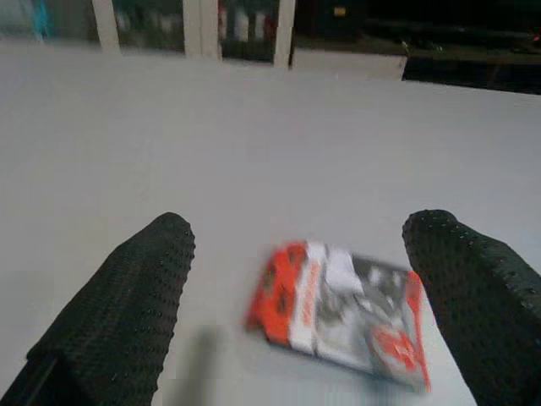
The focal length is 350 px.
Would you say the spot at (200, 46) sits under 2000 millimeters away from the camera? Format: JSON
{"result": true}
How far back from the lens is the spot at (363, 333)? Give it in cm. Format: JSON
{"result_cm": 19.0}
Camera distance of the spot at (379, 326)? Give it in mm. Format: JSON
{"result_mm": 195}
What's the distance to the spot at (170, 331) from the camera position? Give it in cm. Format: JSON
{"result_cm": 8.6}
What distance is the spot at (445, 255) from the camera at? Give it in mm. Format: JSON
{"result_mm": 84}
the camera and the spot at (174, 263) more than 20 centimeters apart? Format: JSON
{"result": false}
